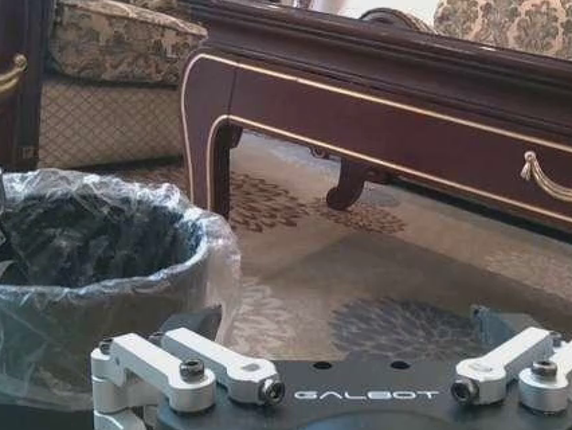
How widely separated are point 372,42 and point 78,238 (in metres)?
0.483

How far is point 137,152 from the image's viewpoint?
5.055ft

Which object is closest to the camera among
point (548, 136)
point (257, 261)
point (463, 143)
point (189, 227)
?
point (189, 227)

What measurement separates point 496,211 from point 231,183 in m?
0.973

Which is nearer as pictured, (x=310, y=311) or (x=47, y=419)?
(x=47, y=419)

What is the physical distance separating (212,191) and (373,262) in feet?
1.548

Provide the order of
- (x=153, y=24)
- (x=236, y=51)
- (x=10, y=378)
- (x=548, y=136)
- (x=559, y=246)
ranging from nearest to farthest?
(x=10, y=378) → (x=548, y=136) → (x=236, y=51) → (x=153, y=24) → (x=559, y=246)

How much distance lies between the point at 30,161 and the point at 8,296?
3.299ft

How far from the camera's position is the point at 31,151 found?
4.068ft

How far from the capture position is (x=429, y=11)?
9.061 feet

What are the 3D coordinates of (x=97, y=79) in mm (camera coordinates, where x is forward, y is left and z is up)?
(1325, 467, 337)

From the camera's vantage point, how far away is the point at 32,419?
0.374 meters

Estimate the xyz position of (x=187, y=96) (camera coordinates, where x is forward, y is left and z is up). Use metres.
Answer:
(0.976, 0.181, 0.220)

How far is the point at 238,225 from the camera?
1.336 meters

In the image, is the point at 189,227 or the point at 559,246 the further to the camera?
the point at 559,246

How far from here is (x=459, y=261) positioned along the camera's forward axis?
139.9cm

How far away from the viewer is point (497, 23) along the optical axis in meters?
2.310

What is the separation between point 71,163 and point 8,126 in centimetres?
20.8

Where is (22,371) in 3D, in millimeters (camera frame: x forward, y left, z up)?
(361, 173, -103)

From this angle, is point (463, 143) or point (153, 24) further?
point (153, 24)

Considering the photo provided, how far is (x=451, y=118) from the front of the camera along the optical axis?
29.14 inches

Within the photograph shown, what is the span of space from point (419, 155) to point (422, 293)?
0.471 m

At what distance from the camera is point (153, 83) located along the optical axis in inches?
58.64
